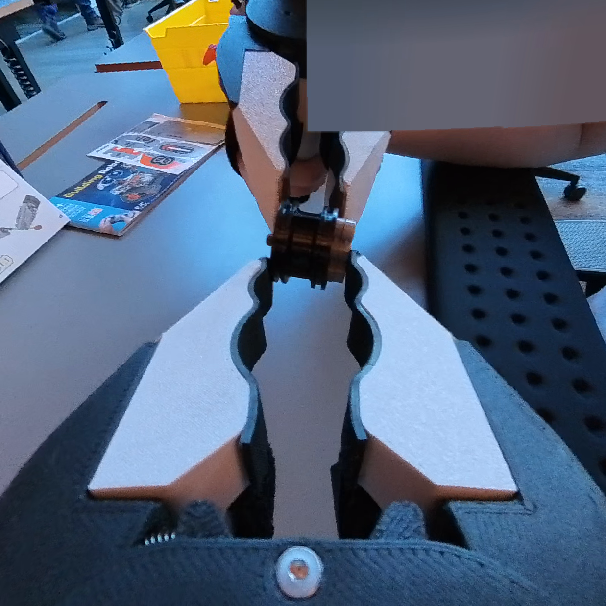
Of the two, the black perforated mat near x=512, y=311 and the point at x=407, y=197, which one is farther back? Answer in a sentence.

The point at x=407, y=197 sits farther back.

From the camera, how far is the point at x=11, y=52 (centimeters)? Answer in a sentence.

It's 198.9 cm away.

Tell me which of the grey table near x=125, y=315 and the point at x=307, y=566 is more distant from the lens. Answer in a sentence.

That would be the grey table near x=125, y=315.

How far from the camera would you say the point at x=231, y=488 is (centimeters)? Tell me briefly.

Roughly 7.3 cm from the viewpoint.

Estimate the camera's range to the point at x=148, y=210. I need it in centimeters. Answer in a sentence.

Its depth is about 41.2 cm.

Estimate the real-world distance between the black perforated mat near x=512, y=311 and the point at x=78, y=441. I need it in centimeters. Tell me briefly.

Looks like 24.4 cm.

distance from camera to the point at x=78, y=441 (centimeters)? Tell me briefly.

Approximately 7.3 cm.

